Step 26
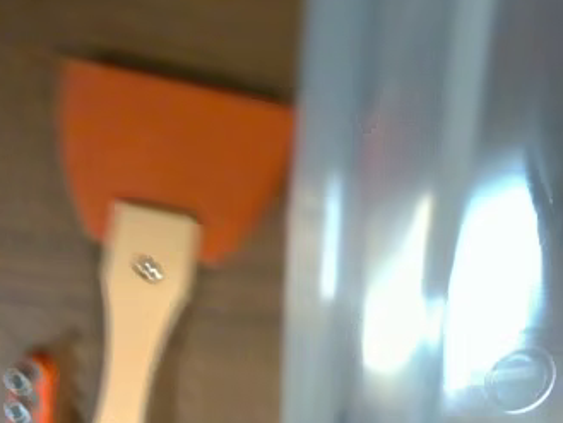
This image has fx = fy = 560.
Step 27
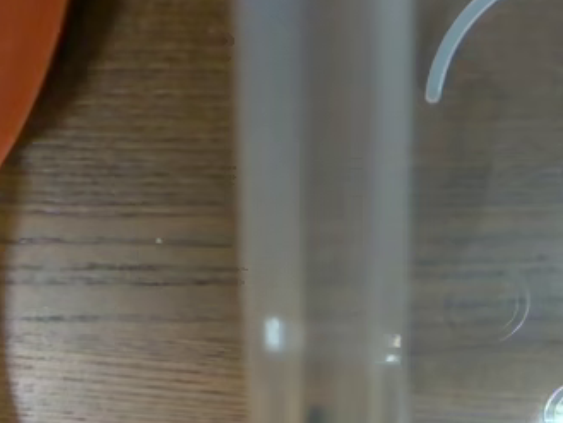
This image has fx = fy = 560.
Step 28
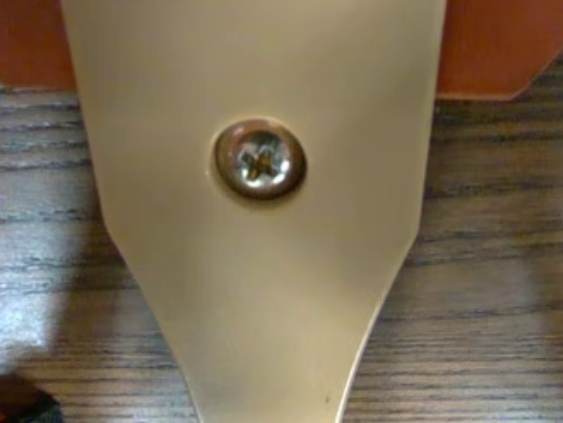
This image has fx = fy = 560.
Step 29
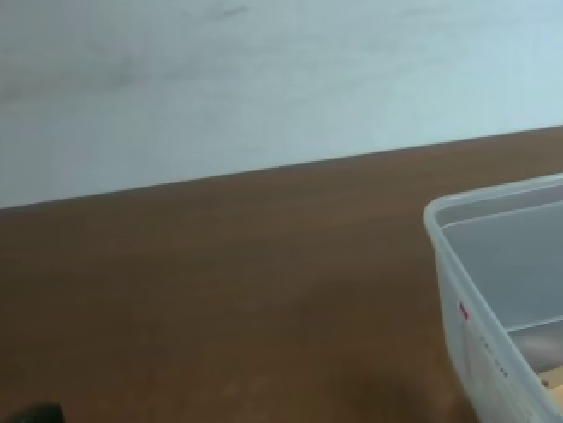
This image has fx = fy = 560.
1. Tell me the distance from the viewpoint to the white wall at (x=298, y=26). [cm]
58.0cm
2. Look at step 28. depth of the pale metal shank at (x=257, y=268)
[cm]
6.4cm
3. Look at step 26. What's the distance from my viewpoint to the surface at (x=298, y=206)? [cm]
25.8cm
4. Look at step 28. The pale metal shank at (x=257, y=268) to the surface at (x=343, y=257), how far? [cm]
1.0cm
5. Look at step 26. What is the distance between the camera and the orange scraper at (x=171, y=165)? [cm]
23.9cm
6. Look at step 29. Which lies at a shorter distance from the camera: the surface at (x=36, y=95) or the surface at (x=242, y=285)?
the surface at (x=242, y=285)
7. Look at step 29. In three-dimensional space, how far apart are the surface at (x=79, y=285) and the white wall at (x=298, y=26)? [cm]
32.9cm
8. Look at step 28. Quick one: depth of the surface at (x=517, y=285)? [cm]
7.8cm
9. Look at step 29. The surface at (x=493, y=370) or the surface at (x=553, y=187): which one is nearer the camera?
the surface at (x=493, y=370)
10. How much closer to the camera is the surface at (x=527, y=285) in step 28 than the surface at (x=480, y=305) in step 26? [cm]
17.3cm
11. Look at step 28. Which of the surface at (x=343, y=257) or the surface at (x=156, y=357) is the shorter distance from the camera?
the surface at (x=343, y=257)
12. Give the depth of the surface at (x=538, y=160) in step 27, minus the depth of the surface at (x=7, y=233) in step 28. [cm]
3.3cm
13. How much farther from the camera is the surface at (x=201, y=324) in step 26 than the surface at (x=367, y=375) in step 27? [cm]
11.5cm
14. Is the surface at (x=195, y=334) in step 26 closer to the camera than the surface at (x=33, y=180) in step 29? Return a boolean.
true
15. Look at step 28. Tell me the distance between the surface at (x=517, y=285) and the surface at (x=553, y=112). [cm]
2.6cm
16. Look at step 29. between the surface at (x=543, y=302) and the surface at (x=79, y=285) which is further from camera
the surface at (x=79, y=285)
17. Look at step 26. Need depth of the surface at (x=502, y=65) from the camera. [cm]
24.4cm
